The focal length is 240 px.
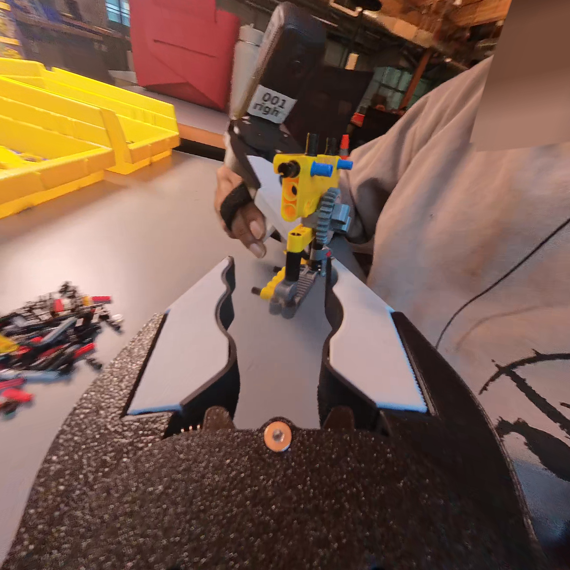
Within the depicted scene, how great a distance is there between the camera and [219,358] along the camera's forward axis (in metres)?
0.074

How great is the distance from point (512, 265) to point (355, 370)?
0.207 m

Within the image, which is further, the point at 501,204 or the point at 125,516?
the point at 501,204

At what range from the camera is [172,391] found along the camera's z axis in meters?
0.065

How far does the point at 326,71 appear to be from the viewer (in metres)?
1.101

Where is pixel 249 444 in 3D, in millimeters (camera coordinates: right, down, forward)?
(-8, 34, 51)

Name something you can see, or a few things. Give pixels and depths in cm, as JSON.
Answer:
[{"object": "grey toothed rack", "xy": [296, 286], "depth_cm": 13.2}, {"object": "yellow brick assembly", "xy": [305, 191], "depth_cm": 10.4}, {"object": "grey gear", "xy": [325, 215], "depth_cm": 11.6}]

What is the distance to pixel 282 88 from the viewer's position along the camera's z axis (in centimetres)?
21.2

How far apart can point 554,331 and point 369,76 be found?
1165mm

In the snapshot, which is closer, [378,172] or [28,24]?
[378,172]

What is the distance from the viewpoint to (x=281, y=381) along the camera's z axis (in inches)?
8.41

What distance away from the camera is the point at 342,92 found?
3.396 feet

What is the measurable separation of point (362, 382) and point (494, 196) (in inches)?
9.52

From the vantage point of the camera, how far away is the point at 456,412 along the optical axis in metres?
0.061

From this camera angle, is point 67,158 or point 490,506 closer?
point 490,506

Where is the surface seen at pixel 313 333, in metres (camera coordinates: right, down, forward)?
(0.031, 0.054, 0.267)

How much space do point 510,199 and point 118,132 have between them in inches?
20.49

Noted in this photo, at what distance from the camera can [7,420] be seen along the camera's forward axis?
5.78 inches
